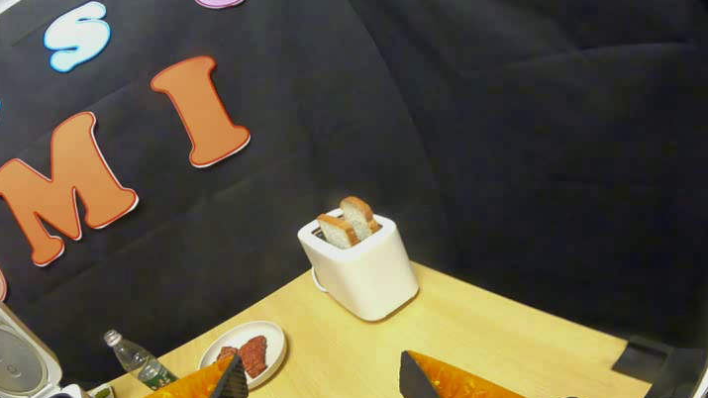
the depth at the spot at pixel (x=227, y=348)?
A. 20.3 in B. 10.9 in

A

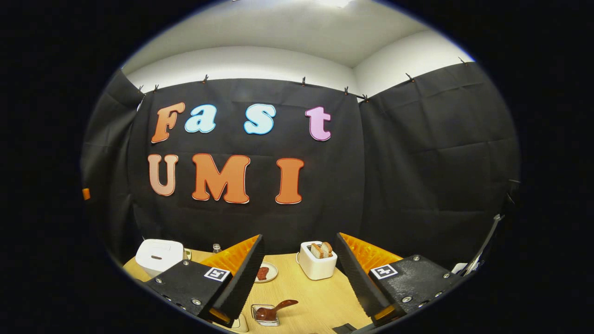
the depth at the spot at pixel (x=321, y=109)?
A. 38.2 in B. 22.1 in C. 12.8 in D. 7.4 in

A

